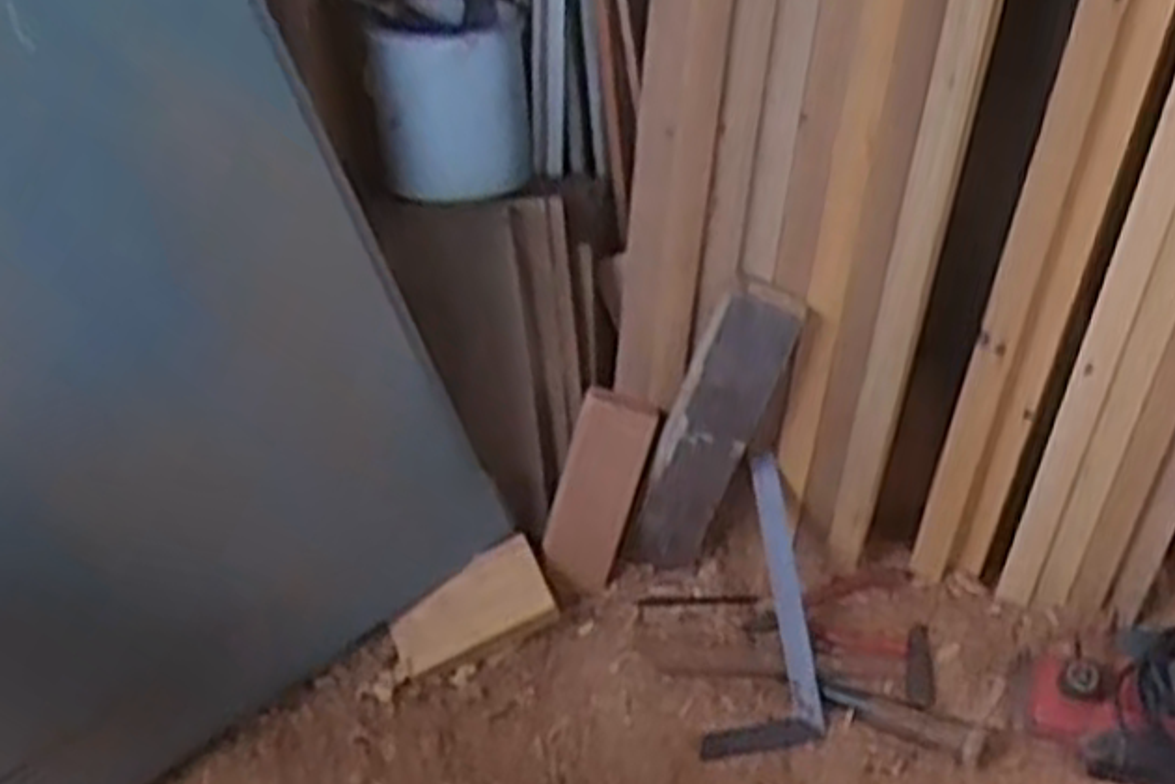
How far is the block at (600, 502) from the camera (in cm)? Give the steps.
Endpoints: (626, 398), (563, 592)
True span ≈ 22.1 cm
Span in pixels = √((626 − 563)² + (592 − 398)²) = 204 px
Focal length ≈ 1320 px
Distance from the camera = focal length × true span ÷ span in pixels = 1320 × 22.1 ÷ 204 = 143.0 cm
